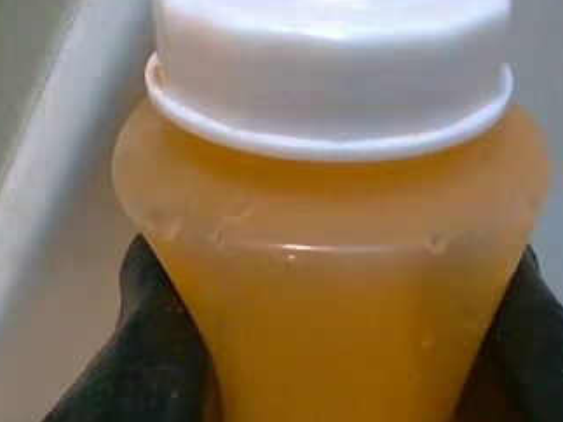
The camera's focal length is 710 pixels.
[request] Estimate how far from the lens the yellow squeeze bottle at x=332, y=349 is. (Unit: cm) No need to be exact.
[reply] 6
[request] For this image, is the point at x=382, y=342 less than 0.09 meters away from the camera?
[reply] yes
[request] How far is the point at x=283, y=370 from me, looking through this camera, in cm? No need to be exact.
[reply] 6
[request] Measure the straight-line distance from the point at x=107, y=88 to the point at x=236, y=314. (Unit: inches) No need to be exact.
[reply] 1
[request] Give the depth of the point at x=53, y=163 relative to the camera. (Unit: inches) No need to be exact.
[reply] 3
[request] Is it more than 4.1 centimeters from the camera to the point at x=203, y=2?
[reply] yes
